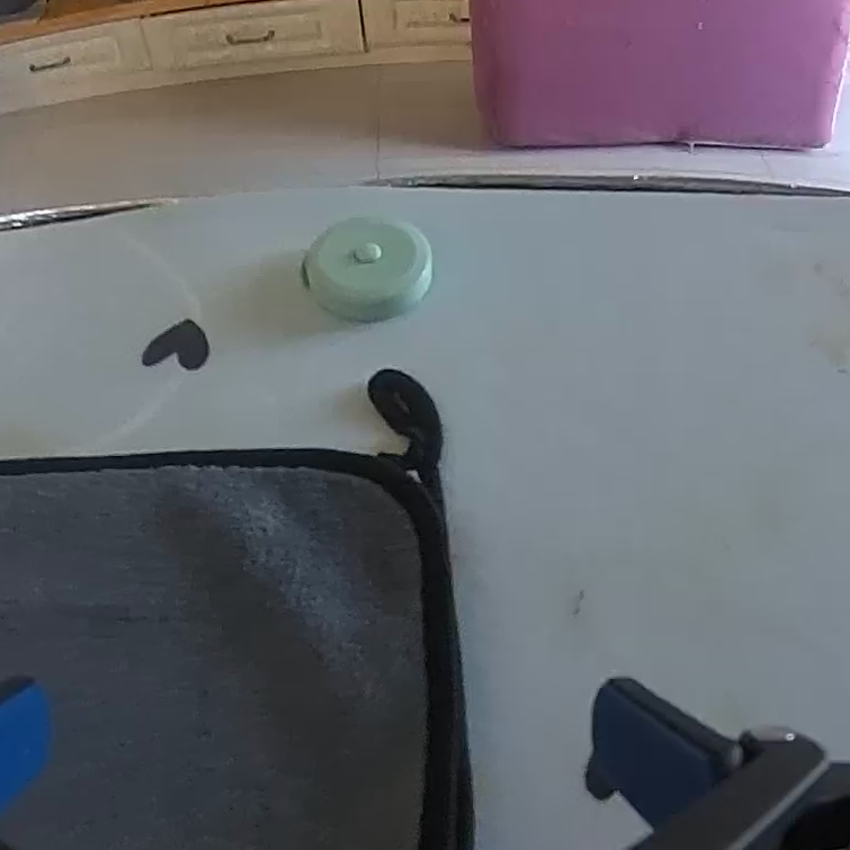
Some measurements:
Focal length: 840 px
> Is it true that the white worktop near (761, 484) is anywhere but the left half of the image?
Yes
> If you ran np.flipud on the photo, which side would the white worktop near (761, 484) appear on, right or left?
Right
